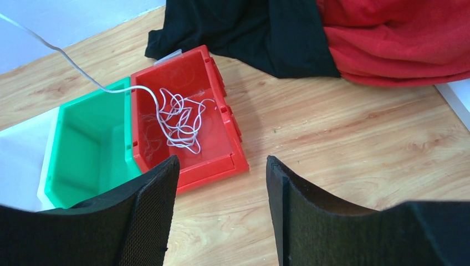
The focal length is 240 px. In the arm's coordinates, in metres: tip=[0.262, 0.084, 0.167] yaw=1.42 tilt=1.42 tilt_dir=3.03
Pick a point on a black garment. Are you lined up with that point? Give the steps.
Black garment: at (278, 52)
Going straight down, the gripper lands at: (266, 215)
Gap right in the image ≈ 0.041 m
Gap up in the image ≈ 0.209 m
Image right, in the arm's axes = (cos(yaw), sin(yaw)) = (cos(1.42), sin(1.42)) = (0.150, 0.989)
Image up, in the arm's axes = (-sin(yaw), cos(yaw)) = (-0.989, 0.150)
Move = gap right * image right + gap up * image up = 0.041 * (0.150, 0.989) + 0.209 * (-0.989, 0.150) = (-0.201, 0.072) m
Goal = tip + move = (0.262, 0.084) + (-0.201, 0.072) = (0.061, 0.156) m
Length of the move = sqrt((-0.201)^2 + 0.072^2) = 0.214 m
Lined up (within 0.02 m)? 0.214 >= 0.02, so no
